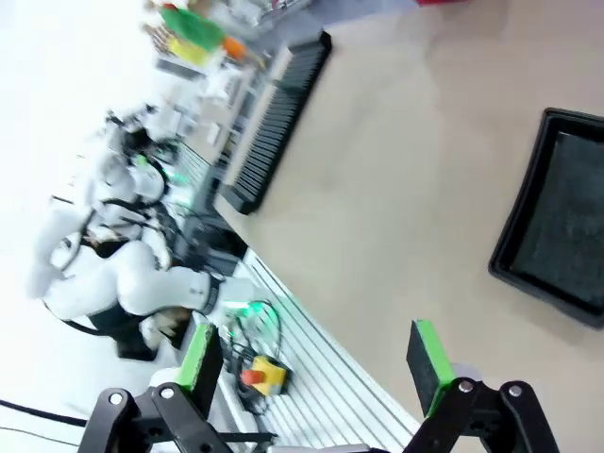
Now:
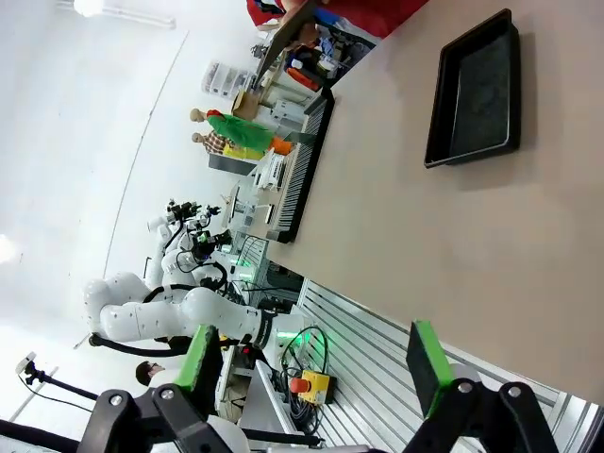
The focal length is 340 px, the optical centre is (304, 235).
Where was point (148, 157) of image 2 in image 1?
[90, 48]
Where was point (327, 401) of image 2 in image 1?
[280, 392]
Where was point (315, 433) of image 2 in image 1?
[265, 420]
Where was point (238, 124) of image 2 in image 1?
[192, 20]
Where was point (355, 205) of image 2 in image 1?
[355, 225]
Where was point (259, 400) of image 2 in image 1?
hidden
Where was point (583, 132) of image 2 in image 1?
out of view
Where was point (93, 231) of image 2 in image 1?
[24, 127]
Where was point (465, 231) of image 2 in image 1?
[508, 366]
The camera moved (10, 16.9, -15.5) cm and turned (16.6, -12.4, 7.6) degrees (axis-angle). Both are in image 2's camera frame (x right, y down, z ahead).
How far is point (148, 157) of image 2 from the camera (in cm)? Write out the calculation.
Match in image 1: (90, 48)
Lens distortion: too large to triangulate
Depth ≈ 483.4 cm
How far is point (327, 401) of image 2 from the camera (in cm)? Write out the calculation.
Match in image 1: (280, 392)
Lens distortion: too large to triangulate
Depth ≈ 79.1 cm
